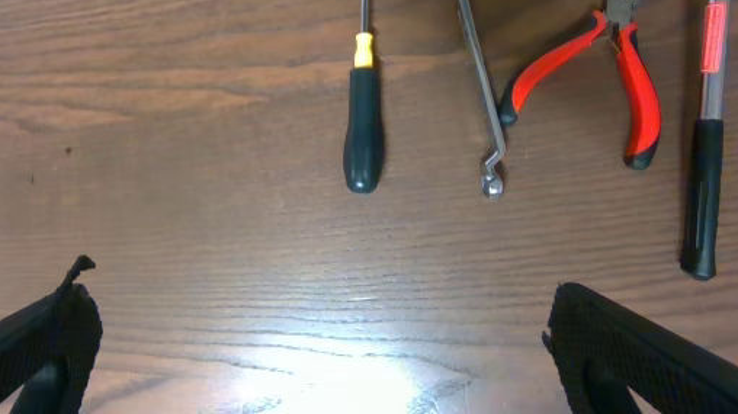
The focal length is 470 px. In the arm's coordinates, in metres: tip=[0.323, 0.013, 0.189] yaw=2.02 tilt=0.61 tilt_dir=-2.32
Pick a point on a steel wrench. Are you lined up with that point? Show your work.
Steel wrench: pixel (480, 66)
Spot straight below the gripper: (400, 251)
Error right in the picture ≈ 0.049 m
Error up in the picture ≈ 0.111 m
Picture right, in the arm's axes = (cos(yaw), sin(yaw)) = (cos(2.02), sin(2.02)) = (-0.434, 0.901)
Picture up, in the arm's axes = (-sin(yaw), cos(yaw)) = (-0.901, -0.434)
Move = error right × picture right + error up × picture up = 0.049 × (-0.434, 0.901) + 0.111 × (-0.901, -0.434) = (-0.121, -0.004) m
Target = tip + move = (0.323, 0.013) + (-0.121, -0.004) = (0.202, 0.009) m
Length of the move = √((-0.121)² + (-0.004)²) = 0.121 m
Lined up (within 0.02 m)? 0.121 ≥ 0.02, so no
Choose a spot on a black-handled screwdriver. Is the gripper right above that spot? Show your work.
Black-handled screwdriver: pixel (363, 109)
Spot straight below the gripper: (400, 251)
Error right in the picture ≈ -0.020 m
Error up in the picture ≈ 0.085 m
Picture right, in the arm's axes = (cos(yaw), sin(yaw)) = (cos(2.02), sin(2.02)) = (-0.434, 0.901)
Picture up, in the arm's axes = (-sin(yaw), cos(yaw)) = (-0.901, -0.434)
Move = error right × picture right + error up × picture up = -0.020 × (-0.434, 0.901) + 0.085 × (-0.901, -0.434) = (-0.068, -0.055) m
Target = tip + move = (0.323, 0.013) + (-0.068, -0.055) = (0.255, -0.042) m
Length of the move = √((-0.068)² + (-0.055)²) = 0.087 m
Lined up (within 0.02 m)? 0.087 ≥ 0.02, so no
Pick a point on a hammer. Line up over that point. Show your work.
Hammer: pixel (705, 109)
Spot straight below the gripper: (400, 251)
Error right in the picture ≈ 0.157 m
Error up in the picture ≈ 0.077 m
Picture right, in the arm's axes = (cos(yaw), sin(yaw)) = (cos(2.02), sin(2.02)) = (-0.434, 0.901)
Picture up, in the arm's axes = (-sin(yaw), cos(yaw)) = (-0.901, -0.434)
Move = error right × picture right + error up × picture up = 0.157 × (-0.434, 0.901) + 0.077 × (-0.901, -0.434) = (-0.138, 0.108) m
Target = tip + move = (0.323, 0.013) + (-0.138, 0.108) = (0.185, 0.121) m
Length of the move = √((-0.138)² + 0.108²) = 0.175 m
Lined up before the move (within 0.02 m)? 0.175 ≥ 0.02, so no
